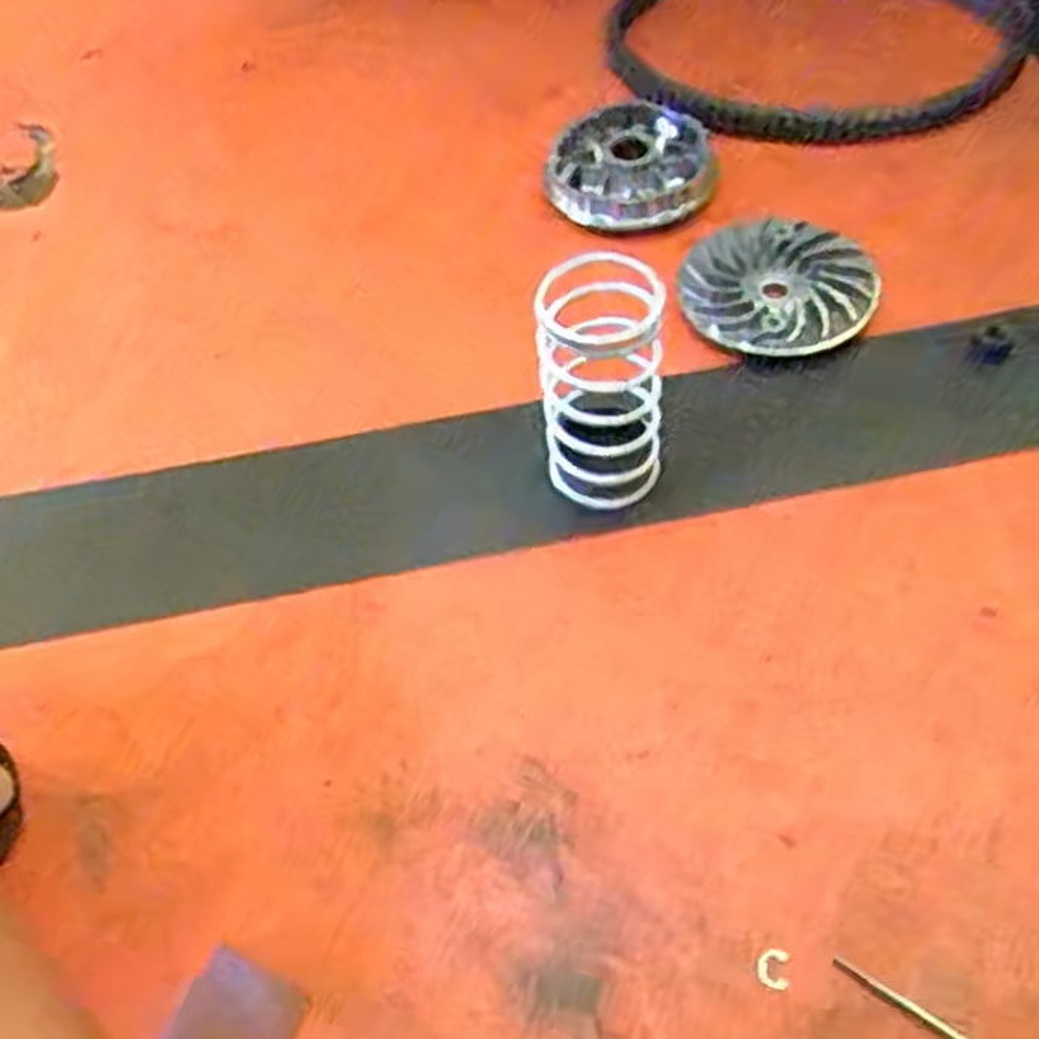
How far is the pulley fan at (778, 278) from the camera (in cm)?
59.9
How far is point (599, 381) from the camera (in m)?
0.472
